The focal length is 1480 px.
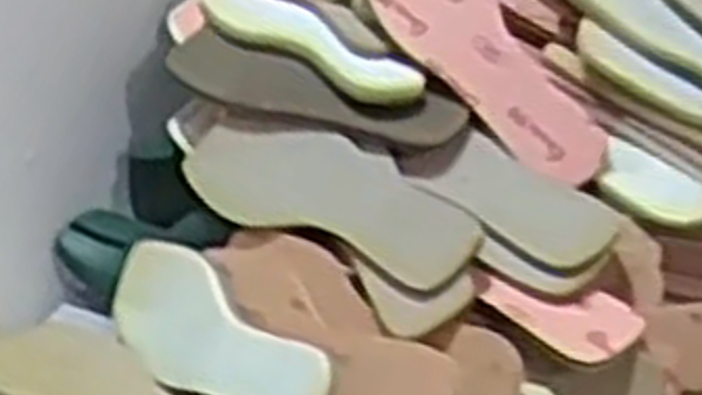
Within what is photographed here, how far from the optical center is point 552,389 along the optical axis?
86.5 cm

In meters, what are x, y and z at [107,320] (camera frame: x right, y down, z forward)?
(-0.175, 0.089, 1.058)

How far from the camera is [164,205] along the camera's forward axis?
1119 millimetres

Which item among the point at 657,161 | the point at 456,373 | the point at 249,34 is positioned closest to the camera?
the point at 456,373

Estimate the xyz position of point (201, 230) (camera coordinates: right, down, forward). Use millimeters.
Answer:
(-103, 23, 1014)

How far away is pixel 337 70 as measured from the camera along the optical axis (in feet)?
3.28

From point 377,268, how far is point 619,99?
200mm

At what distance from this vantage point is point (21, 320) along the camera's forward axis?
1.08 meters

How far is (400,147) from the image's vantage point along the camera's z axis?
955mm

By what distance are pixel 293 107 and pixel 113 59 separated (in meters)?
0.21

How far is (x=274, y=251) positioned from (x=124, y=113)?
0.766ft

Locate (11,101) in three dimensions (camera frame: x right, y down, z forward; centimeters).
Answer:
(-24.9, -7.0, 107.2)

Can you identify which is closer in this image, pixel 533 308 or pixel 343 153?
pixel 533 308

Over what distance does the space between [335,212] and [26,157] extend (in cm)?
27.2

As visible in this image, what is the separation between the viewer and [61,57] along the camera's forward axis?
43.21 inches

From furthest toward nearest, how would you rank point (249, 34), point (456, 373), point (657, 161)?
point (249, 34) → point (657, 161) → point (456, 373)

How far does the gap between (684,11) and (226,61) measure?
31.9 cm

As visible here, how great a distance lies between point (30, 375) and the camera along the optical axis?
967 millimetres

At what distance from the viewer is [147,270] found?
1045mm

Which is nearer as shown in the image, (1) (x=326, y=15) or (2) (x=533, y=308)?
(2) (x=533, y=308)

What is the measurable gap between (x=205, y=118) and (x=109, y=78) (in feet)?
0.41

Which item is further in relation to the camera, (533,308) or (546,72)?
(546,72)

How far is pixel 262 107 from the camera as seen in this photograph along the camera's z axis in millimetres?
1004
